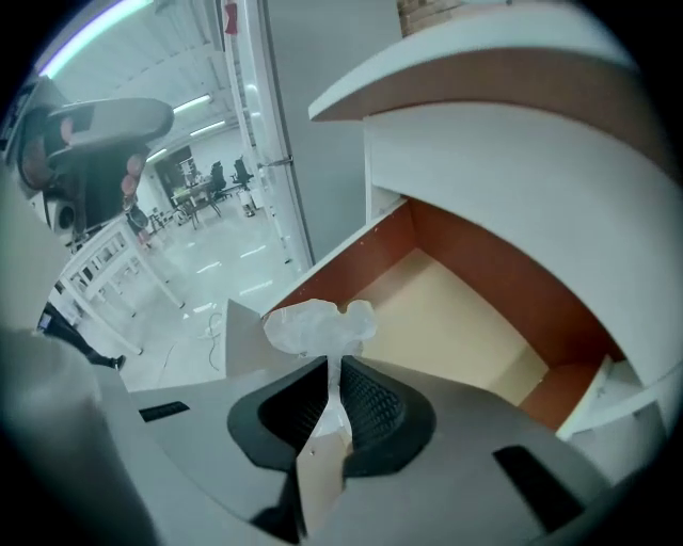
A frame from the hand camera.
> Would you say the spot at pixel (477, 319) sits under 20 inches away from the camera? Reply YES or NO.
YES
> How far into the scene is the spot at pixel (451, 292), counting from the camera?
201 millimeters, roughly.
